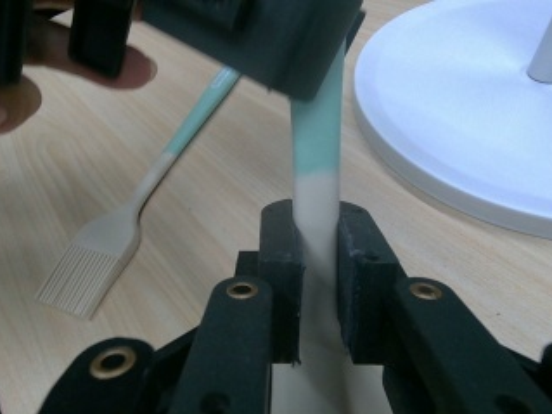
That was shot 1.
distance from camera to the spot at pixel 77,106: 10.6 inches
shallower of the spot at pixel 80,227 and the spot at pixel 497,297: The spot at pixel 497,297
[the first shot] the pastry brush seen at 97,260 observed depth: 6.9 inches
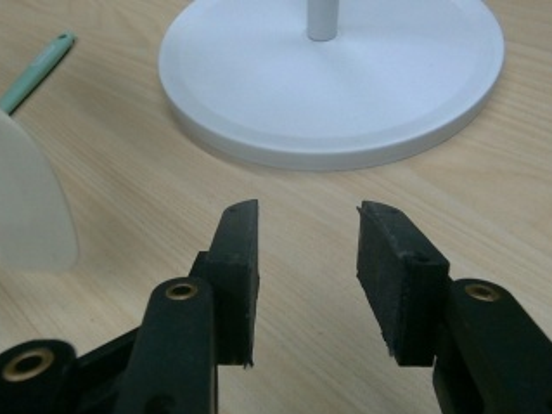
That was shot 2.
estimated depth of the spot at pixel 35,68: 9.9 inches
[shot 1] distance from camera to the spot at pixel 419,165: 6.9 inches
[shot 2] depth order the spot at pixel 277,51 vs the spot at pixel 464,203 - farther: The spot at pixel 277,51
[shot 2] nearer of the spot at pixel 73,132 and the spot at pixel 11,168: The spot at pixel 11,168
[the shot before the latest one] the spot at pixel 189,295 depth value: 6.5 inches
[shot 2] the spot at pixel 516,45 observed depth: 9.0 inches
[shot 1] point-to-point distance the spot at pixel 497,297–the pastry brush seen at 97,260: 6.8 inches
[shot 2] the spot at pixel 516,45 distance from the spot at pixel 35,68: 12.2 inches
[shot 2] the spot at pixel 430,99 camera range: 7.6 inches
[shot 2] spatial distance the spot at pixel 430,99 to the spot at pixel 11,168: 7.5 inches
